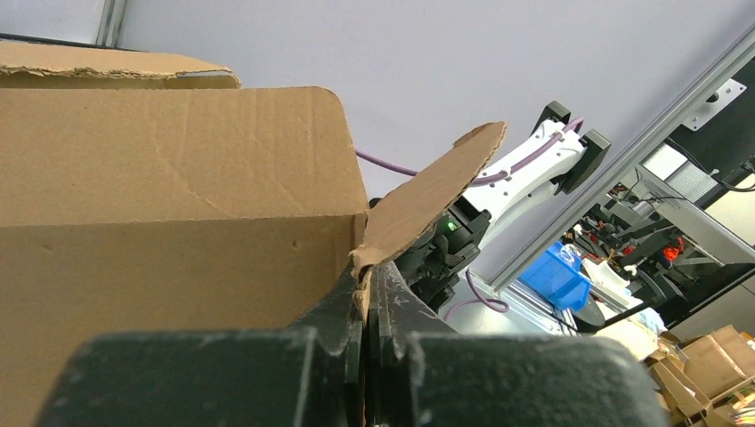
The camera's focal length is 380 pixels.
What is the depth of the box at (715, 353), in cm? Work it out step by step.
True size ≈ 46.6 cm
Edge pixels: (705, 335), (733, 386)
Size in the image = √((733 - 705)² + (386 - 335)²) = 58 px
Depth = focal length · true size / size in the image = 380 · 46.6 / 58 = 305.3 cm
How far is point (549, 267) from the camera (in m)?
1.02
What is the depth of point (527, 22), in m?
0.69
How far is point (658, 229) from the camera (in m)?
1.30
